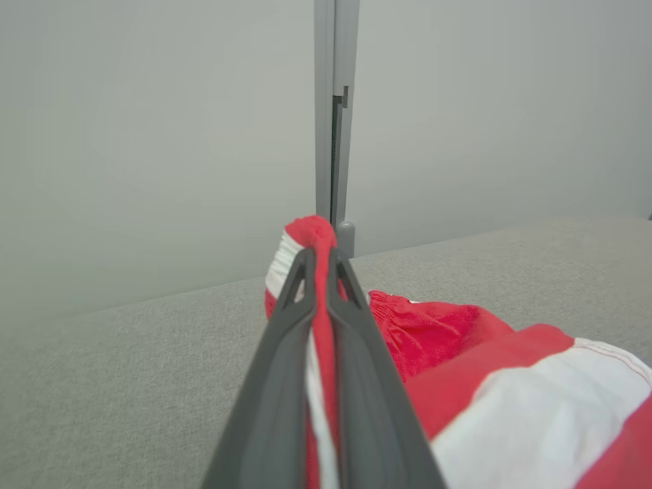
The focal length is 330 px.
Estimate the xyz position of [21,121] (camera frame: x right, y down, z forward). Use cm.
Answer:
(-39.5, -16.0, 41.4)

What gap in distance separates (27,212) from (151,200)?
0.565 feet

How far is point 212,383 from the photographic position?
25.0 centimetres

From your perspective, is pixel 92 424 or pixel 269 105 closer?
pixel 92 424

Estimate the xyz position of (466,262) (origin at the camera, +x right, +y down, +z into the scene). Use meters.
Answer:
(0.164, 0.021, 0.384)

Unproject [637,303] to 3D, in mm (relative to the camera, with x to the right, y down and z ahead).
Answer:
(320, 61, 326)

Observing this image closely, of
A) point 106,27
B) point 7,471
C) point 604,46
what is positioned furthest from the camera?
point 604,46

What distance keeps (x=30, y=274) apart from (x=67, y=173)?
0.20 meters

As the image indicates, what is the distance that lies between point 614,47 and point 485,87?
288 millimetres

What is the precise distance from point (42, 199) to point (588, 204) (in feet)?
3.86

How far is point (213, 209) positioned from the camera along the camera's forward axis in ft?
1.84

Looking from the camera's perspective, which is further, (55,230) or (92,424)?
(55,230)

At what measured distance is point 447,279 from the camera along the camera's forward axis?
35.4 centimetres

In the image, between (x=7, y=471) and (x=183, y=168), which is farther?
(x=183, y=168)

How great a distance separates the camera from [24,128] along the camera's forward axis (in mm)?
419

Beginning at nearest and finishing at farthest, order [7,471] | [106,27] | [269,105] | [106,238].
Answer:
[7,471] < [106,27] < [269,105] < [106,238]

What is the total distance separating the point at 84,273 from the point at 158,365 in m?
0.41

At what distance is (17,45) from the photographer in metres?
0.37

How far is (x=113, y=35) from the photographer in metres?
0.39

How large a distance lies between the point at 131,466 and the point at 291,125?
458 mm

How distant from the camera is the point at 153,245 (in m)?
0.57

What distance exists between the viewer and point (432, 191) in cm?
68.5

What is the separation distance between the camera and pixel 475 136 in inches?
25.04
